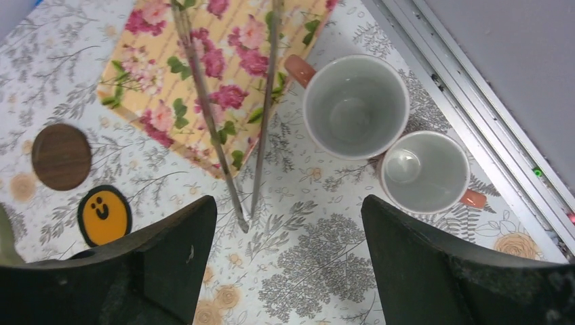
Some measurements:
<question>To move the brown coaster near (x=60, y=148) away from the middle of the image, do I slide it left or right?</question>
<answer>left</answer>
<question>If the gripper is at the image centre, which way, right or left, must it move in the image to reach the flowered tray near (x=146, y=91)?</question>
<answer>left</answer>
